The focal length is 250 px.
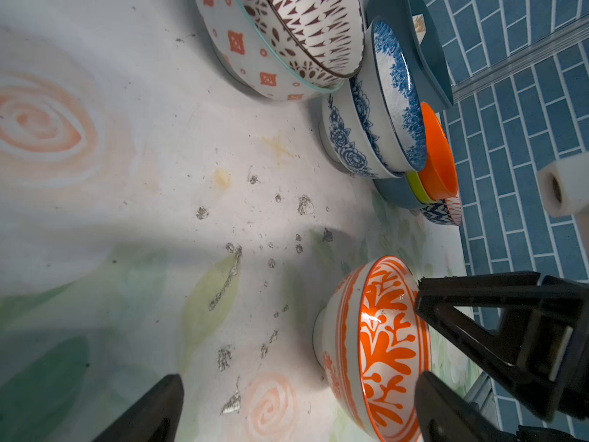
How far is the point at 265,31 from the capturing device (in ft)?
0.417

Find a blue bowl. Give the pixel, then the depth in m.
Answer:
[395,193], 0.305 m

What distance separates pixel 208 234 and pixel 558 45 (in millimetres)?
930

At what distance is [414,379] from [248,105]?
23.5 cm

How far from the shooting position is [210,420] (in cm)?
12.2

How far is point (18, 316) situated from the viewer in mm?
86

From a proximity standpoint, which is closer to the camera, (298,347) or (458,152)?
(298,347)

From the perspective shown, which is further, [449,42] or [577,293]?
[449,42]

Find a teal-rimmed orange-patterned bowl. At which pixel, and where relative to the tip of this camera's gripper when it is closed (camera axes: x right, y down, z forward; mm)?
(254, 65), offset (-23, -135, 49)

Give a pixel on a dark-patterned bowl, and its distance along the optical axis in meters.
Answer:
(436,213), 0.366 meters

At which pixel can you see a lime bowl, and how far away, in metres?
(418, 188), 0.284 metres

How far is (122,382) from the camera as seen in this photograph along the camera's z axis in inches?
4.00

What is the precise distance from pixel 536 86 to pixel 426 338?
0.800 metres

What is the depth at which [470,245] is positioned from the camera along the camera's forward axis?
0.698m

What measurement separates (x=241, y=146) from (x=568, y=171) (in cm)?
19.7

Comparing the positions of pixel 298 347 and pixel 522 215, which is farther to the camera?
pixel 522 215

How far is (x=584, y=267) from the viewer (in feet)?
1.774

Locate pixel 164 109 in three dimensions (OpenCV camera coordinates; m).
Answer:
(-0.071, -0.056, 0.141)

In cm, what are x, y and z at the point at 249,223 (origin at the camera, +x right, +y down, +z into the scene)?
(-3.0, 0.3, 16.6)

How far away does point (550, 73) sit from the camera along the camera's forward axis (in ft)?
2.088

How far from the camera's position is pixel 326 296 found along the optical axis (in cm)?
20.8
